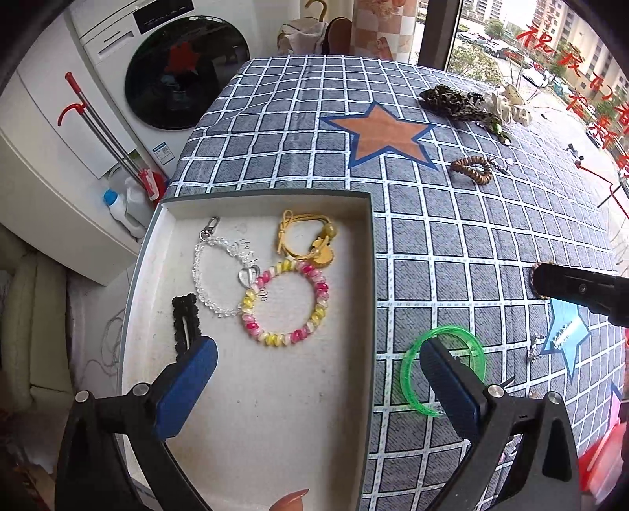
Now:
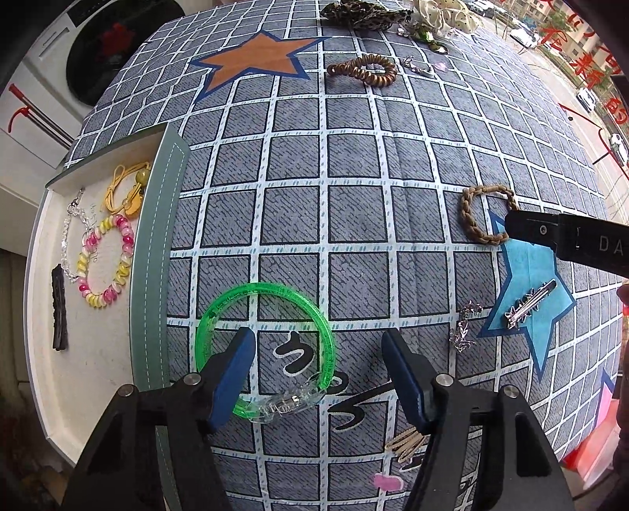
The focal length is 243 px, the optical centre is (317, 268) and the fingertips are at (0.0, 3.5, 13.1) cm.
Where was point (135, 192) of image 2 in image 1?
[322, 243]
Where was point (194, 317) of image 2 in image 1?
[391, 352]
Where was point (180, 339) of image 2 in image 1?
[379, 369]
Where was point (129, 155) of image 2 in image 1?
[301, 204]
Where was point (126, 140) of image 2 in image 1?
[308, 192]
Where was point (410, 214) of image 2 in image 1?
[508, 282]
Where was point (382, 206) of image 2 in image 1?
[495, 278]
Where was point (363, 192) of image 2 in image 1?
[486, 268]
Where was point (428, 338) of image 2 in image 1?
[518, 355]
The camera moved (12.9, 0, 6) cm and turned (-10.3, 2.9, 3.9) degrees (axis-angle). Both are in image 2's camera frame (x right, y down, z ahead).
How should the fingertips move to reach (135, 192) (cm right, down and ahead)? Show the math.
In image 1: (322, 243)
Lens distortion: too large to triangulate
Depth ≈ 13.7 cm
Right of the camera ≈ -13.6 cm
Down from the camera ≈ -5.7 cm
From the fingertips = (right, down, depth) − fingertips = (-13.6, -5.7, 13.7) − (0.0, 3.5, 13.1) = (-13.6, -9.2, 0.6) cm
Between the fingers? no
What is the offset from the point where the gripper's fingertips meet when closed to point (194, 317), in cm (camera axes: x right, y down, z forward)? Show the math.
In image 1: (391, 352)
Lens distortion: too large to triangulate
Depth ≈ 13.3 cm
Right of the camera ≈ -7.5 cm
Down from the camera ≈ 3.0 cm
From the fingertips = (right, down, depth) − fingertips = (-7.5, 3.0, 13.3) − (0.0, 3.5, 13.1) = (-7.5, -0.5, 0.2) cm
Between the fingers? no
